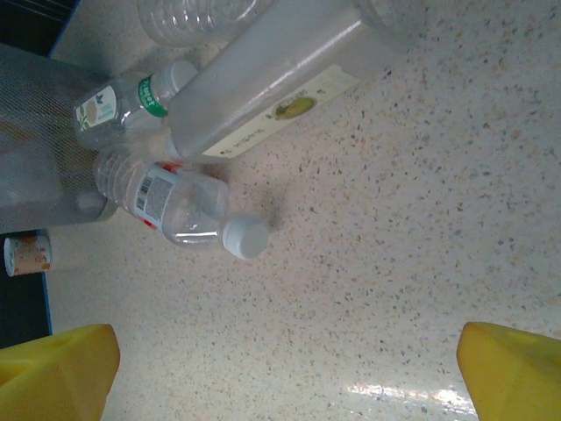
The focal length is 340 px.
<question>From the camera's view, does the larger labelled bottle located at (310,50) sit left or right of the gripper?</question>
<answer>right</answer>
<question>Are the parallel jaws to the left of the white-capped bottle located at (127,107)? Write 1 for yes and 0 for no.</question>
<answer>0</answer>
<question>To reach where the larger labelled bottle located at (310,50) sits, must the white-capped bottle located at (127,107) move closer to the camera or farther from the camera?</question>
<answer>closer</answer>
